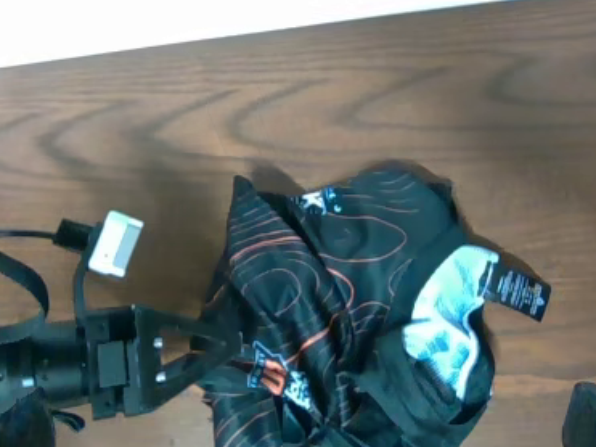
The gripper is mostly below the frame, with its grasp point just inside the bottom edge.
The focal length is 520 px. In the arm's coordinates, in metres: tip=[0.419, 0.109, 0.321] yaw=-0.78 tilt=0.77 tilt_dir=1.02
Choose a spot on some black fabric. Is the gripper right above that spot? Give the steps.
Black fabric: at (334, 414)
Where the gripper would land: (392, 414)
Error right in the picture: about -0.042 m
Error up in the picture: about 0.000 m
Picture right, in the arm's axes = (cos(yaw), sin(yaw)) = (cos(-0.78), sin(-0.78)) = (0.711, -0.703)
Picture up, in the arm's axes = (-sin(yaw), cos(yaw)) = (0.703, 0.711)
Move = error right * picture right + error up * picture up = -0.042 * (0.711, -0.703) + 0.000 * (0.703, 0.711) = (-0.030, 0.030) m
Goal = tip + move = (0.419, 0.109) + (-0.030, 0.030) = (0.389, 0.139) m
Length of the move = sqrt((-0.030)^2 + 0.030^2) = 0.042 m
Lined up (within 0.02 m)? 0.042 >= 0.02, so no
